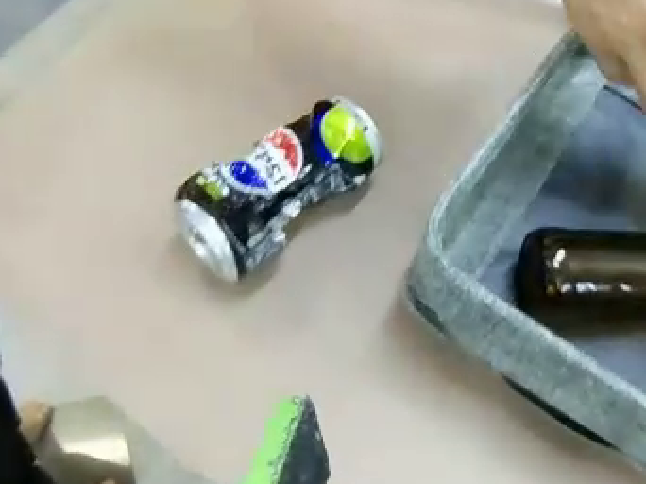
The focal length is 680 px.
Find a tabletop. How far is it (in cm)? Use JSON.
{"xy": [403, 72], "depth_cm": 50.2}
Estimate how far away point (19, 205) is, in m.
0.418
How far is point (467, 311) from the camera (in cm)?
33.3
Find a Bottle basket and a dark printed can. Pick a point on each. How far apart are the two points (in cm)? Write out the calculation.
Bottle basket: at (492, 207), depth ≈ 43.1 cm
Dark printed can: at (278, 186), depth ≈ 39.5 cm
Difference in the image plane ≈ 13.0 cm
Depth difference = 43.1 − 39.5 = 3.6 cm
Distance = √(difference in the image plane² + depth difference²) = √(13.0² + 3.6²) = 13.5 cm
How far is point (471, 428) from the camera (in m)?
0.370
